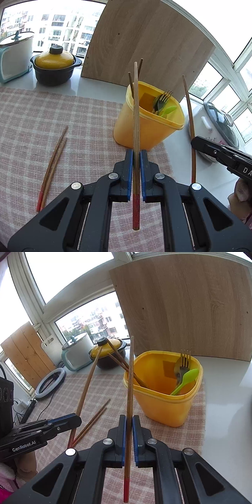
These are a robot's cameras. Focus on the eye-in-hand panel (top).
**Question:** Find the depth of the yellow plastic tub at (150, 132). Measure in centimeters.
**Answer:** 25.3 centimeters

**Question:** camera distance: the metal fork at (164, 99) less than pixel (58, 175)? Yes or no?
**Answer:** No

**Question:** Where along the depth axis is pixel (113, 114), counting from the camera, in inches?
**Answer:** 14.8 inches

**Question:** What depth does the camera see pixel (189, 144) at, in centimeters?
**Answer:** 44.3 centimeters

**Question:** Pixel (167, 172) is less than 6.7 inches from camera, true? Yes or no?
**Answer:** No

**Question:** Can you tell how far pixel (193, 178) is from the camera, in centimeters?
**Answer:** 14.1 centimeters

